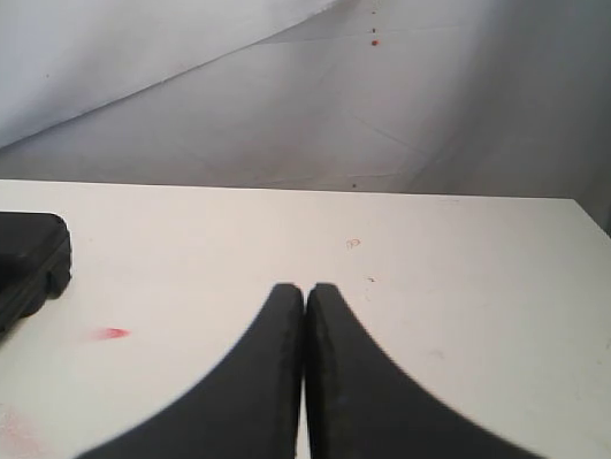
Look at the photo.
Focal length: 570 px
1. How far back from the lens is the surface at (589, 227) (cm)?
64.3 cm
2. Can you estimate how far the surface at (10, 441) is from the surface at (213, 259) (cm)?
24.2 cm
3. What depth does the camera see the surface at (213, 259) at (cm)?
56.3 cm
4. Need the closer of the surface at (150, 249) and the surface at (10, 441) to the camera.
The surface at (10, 441)
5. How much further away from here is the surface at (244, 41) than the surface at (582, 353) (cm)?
46.0 cm
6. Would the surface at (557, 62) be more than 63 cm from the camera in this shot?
Yes
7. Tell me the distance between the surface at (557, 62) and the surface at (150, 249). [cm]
72.9 cm
